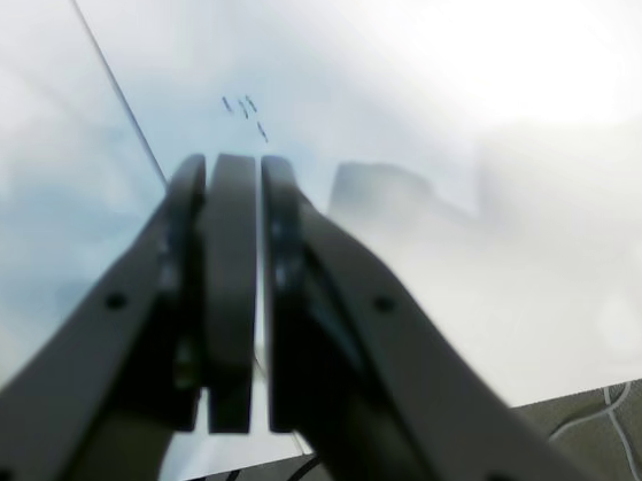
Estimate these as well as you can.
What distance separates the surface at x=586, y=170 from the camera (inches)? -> That's 7.4 inches.
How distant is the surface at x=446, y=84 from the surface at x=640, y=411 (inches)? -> About 37.3 inches, straight-line.
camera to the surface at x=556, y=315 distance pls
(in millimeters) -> The surface at x=556, y=315 sits about 203 millimeters away.
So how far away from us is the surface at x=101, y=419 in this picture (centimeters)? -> Maybe 6.3 centimeters.
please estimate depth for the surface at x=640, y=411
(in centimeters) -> It's roughly 97.7 centimeters from the lens.
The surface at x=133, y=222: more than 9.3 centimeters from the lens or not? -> Yep
